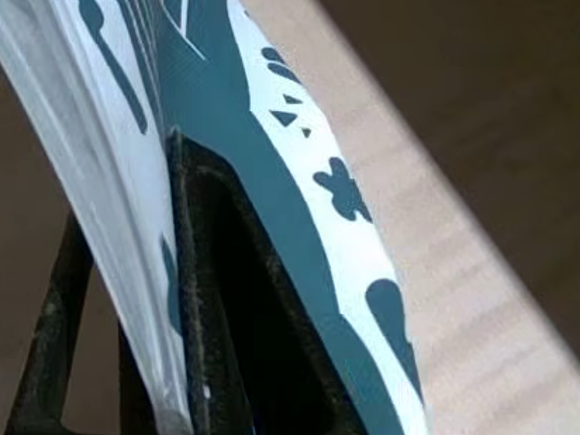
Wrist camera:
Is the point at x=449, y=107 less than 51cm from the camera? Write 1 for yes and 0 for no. 1
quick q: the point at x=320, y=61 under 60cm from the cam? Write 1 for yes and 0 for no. 1
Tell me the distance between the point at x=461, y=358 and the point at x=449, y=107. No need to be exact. 7cm
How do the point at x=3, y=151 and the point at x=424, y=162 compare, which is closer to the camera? The point at x=3, y=151, I think.
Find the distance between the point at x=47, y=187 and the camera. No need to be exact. Maybe 22cm.
